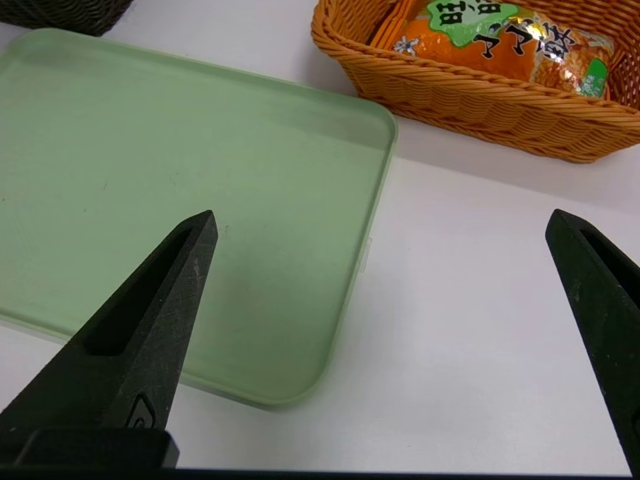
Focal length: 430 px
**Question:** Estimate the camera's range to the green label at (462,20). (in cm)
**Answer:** Judging by eye, the green label at (462,20) is 35.3 centimeters from the camera.

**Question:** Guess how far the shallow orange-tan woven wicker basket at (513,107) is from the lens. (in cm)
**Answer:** The range from the camera to the shallow orange-tan woven wicker basket at (513,107) is 32.2 centimeters.

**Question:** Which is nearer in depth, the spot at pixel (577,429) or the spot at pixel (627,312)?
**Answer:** Between the spot at pixel (577,429) and the spot at pixel (627,312), the one more in the foreground is the spot at pixel (627,312).

